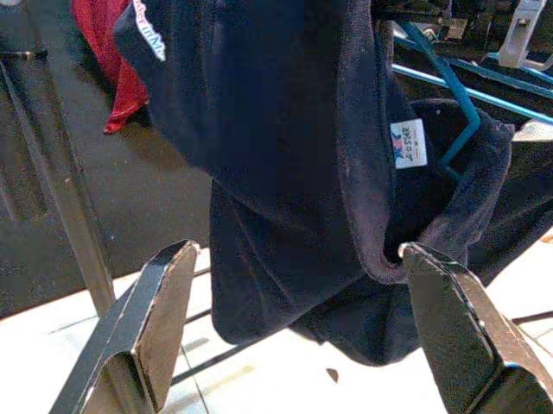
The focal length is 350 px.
[request] Now determine: the point at (115,312) or the point at (225,396), which is farther from the camera? Answer in a sentence.
[reply] In terms of distance to the camera, between the point at (115,312) and the point at (225,396) the larger belongs to the point at (225,396).
[request] Compare the point at (484,333) with the point at (234,398): which one is closer to the camera? Answer in a sentence.
[reply] The nearer to the camera, of the point at (484,333) and the point at (234,398), is the point at (484,333).
[request] How much distance separates the camera from the point at (458,328) (centimeters)? Answer in a sentence.
[reply] From the viewpoint of this photo, the point at (458,328) is 7.7 cm away.
[request] Relative to the camera, is the point at (66,308) farther off than the point at (155,278)?
[reply] yes
[request] The point at (66,308) and the point at (115,312): distance (centimeters)? Answer in a sentence.
[reply] The vector from the point at (66,308) to the point at (115,312) has a length of 98.7 cm.
